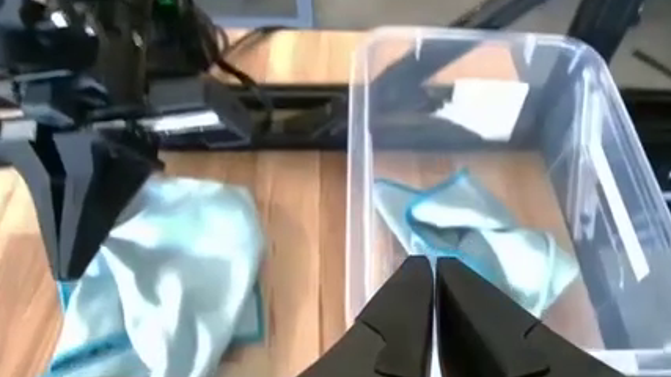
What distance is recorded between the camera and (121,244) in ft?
1.31

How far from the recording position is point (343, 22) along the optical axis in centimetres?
196.8

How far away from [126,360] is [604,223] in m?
0.35

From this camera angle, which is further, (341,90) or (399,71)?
(341,90)

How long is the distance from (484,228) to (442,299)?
28.3 cm

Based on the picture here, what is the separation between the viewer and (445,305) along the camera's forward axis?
8.5cm

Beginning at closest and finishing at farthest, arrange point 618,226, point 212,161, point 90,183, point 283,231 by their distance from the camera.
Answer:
point 90,183 → point 618,226 → point 283,231 → point 212,161

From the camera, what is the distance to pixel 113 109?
0.27m

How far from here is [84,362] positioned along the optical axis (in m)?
0.36

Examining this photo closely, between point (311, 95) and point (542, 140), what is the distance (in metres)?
0.23

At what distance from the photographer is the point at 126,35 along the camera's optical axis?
27.8 cm

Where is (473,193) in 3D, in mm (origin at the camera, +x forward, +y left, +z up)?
(380, -106, -4)

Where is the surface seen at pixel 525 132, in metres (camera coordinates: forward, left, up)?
(0.447, -0.173, 0.051)

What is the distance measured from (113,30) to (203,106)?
0.195 ft

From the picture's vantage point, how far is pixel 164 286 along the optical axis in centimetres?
38.5

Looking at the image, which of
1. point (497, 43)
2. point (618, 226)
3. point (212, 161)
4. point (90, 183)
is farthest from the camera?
point (212, 161)

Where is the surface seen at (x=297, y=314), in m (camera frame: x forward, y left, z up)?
(0.402, 0.028, -0.099)

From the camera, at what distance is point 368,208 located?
287 mm

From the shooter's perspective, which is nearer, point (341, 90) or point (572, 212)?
point (572, 212)

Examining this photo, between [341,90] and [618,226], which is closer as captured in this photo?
[618,226]

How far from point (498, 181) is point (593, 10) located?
6.42 inches

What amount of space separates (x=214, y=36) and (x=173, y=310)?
209 mm

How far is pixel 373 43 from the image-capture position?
378mm
